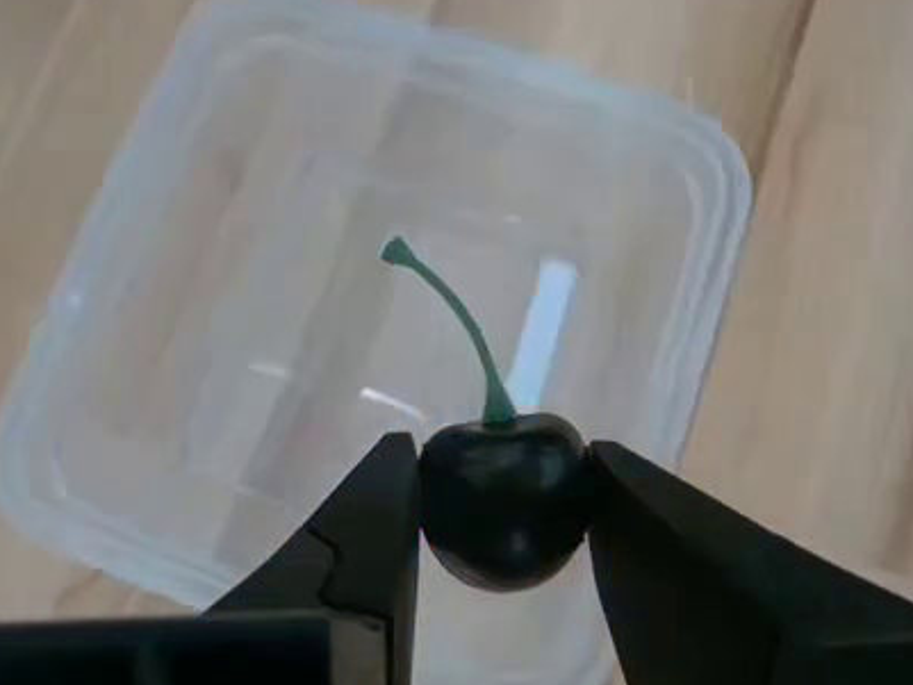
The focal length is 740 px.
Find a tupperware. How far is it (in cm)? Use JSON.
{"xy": [388, 342], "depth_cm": 26.2}
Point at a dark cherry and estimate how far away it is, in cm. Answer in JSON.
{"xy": [502, 499], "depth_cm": 10.3}
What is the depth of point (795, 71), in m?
0.279
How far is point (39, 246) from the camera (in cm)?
27.7
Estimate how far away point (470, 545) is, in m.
0.105
